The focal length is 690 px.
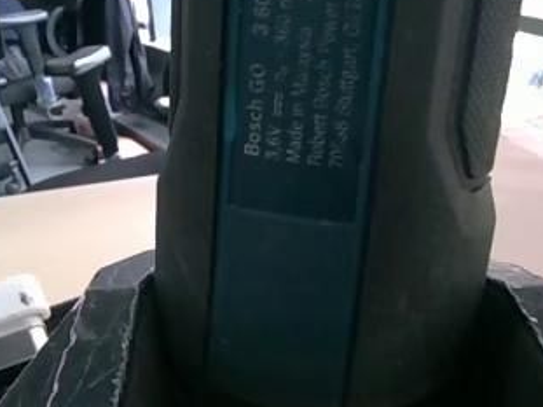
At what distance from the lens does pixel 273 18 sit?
0.06 m

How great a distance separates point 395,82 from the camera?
60 millimetres

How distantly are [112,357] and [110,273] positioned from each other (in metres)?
0.02

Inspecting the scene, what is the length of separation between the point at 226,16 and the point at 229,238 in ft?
0.07

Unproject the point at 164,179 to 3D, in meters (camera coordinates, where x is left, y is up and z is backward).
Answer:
(0.011, 0.003, -0.071)

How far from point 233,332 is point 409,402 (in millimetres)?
20

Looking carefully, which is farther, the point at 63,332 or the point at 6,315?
the point at 6,315

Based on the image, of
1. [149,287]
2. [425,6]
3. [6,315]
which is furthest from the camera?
[6,315]

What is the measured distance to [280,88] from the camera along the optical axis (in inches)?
2.44

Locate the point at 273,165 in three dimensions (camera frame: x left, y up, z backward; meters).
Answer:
(0.000, 0.004, -0.064)

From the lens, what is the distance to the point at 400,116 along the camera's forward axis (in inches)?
2.38

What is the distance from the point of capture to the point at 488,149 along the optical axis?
66 mm

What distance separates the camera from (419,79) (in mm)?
60

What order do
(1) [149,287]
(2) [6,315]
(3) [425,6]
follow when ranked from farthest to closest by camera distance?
(2) [6,315]
(1) [149,287]
(3) [425,6]

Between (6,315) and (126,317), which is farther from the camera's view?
(6,315)

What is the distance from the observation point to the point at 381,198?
6.3 centimetres

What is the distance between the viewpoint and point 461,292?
7.0 centimetres

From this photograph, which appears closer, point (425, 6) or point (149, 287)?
point (425, 6)

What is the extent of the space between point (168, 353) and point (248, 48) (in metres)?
0.04

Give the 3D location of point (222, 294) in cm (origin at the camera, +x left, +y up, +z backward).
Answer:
(0.5, -0.9, -7.0)

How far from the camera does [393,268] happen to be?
0.07m
